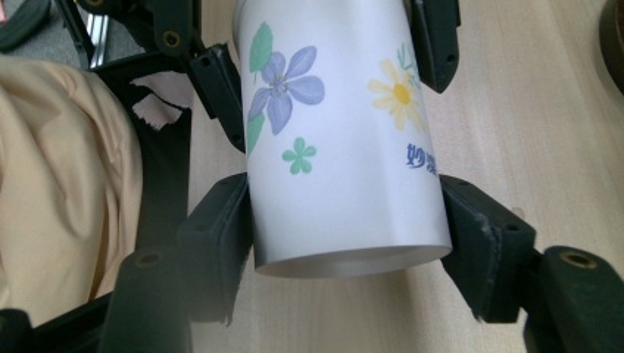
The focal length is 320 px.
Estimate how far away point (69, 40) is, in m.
1.151
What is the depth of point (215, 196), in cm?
7.4
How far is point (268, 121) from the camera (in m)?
0.070
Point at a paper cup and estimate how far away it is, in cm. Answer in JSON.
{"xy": [349, 216], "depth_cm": 6.0}
